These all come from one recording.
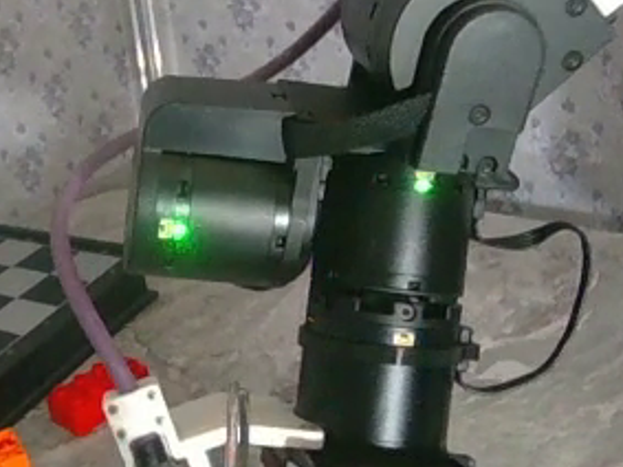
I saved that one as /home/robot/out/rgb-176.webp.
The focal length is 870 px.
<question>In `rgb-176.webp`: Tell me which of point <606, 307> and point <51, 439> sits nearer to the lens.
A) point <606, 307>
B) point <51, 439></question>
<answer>B) point <51, 439></answer>
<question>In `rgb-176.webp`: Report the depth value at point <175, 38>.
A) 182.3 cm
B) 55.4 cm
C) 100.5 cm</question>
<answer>C) 100.5 cm</answer>
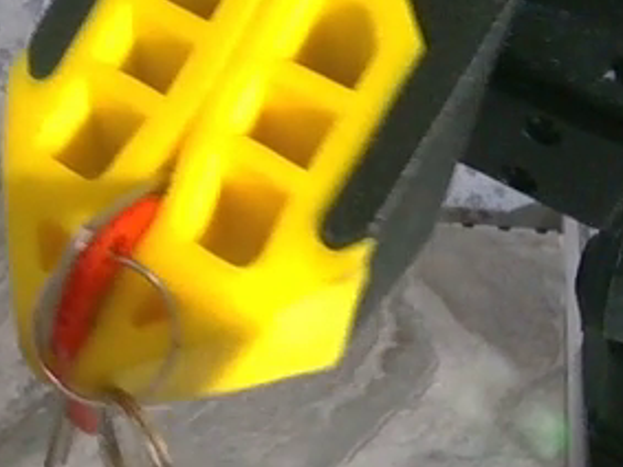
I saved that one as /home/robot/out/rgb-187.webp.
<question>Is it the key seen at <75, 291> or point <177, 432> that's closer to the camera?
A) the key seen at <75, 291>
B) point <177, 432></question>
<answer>A) the key seen at <75, 291></answer>
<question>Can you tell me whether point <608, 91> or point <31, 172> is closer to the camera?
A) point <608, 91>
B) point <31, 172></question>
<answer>B) point <31, 172></answer>
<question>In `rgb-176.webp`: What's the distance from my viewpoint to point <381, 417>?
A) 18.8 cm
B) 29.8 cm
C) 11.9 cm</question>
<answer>B) 29.8 cm</answer>
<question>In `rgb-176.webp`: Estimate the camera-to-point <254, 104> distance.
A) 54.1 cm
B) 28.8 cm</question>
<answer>B) 28.8 cm</answer>
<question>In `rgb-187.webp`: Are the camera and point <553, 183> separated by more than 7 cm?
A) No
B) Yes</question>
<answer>B) Yes</answer>
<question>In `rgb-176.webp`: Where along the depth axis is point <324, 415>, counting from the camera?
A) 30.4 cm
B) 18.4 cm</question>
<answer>A) 30.4 cm</answer>
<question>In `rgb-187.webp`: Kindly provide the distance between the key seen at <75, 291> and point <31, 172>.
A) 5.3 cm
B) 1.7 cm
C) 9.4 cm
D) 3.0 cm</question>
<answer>B) 1.7 cm</answer>
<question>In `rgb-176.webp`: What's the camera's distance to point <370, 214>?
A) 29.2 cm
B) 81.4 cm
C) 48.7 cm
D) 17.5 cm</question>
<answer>A) 29.2 cm</answer>
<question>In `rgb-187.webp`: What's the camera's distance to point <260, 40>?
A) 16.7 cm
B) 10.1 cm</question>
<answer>B) 10.1 cm</answer>
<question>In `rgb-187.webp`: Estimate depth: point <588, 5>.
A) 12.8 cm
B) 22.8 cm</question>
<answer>A) 12.8 cm</answer>
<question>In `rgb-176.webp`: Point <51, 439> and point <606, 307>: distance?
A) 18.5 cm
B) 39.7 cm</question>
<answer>B) 39.7 cm</answer>
